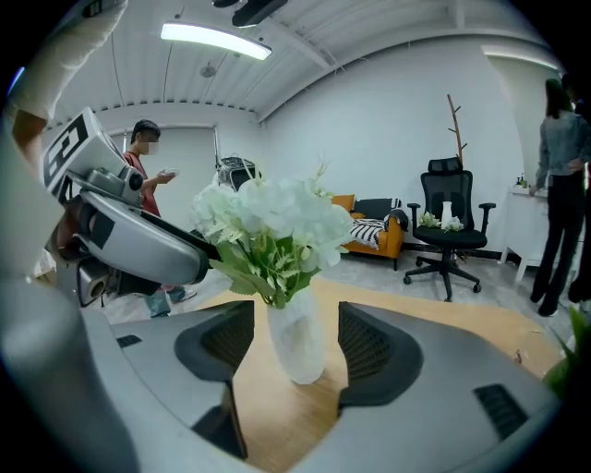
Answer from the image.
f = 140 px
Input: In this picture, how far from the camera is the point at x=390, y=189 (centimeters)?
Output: 148 cm
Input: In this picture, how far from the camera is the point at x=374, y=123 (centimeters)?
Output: 134 cm
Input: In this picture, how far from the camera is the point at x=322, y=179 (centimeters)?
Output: 212 cm
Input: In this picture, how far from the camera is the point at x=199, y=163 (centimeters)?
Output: 218 cm
